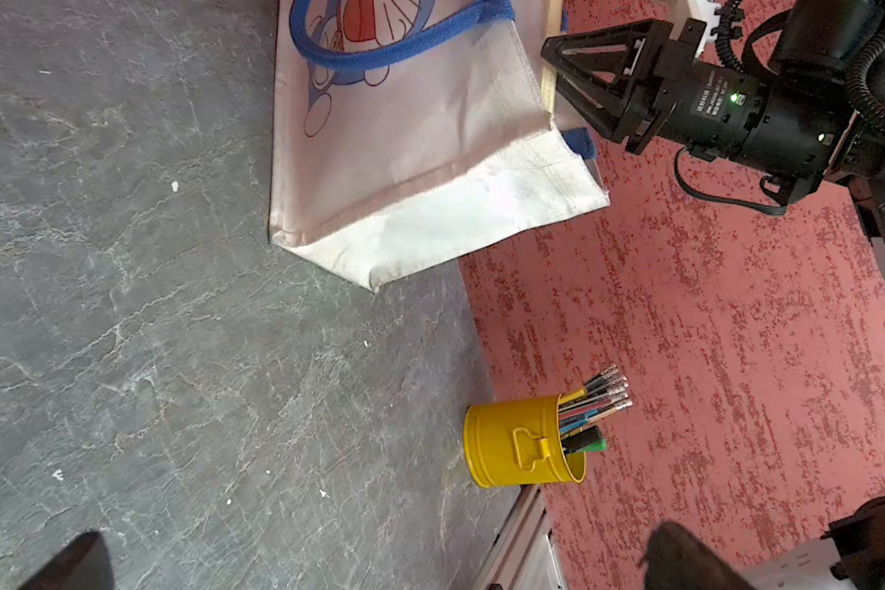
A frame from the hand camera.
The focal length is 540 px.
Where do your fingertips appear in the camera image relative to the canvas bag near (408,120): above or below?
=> Below.
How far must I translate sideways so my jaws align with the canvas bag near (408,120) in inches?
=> Right: 0.8 inches.
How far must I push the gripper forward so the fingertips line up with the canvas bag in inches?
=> 13.1 inches.
